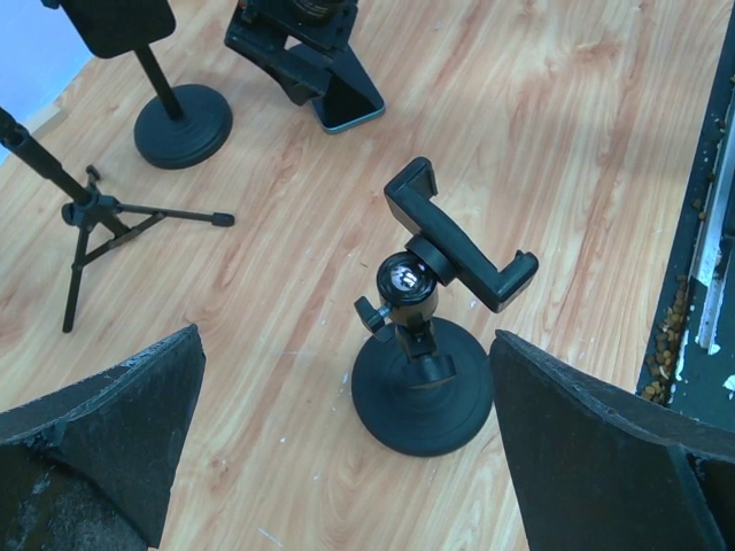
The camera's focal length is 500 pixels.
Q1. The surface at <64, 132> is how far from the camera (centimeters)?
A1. The surface at <64, 132> sits about 57.9 centimetres away.

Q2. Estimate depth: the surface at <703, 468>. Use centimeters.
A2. Close to 6.2 centimetres.

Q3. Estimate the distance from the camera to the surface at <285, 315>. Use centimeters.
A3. I'd say 44.4 centimetres.

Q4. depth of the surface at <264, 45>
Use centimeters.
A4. The camera is 43.2 centimetres from the surface at <264, 45>.

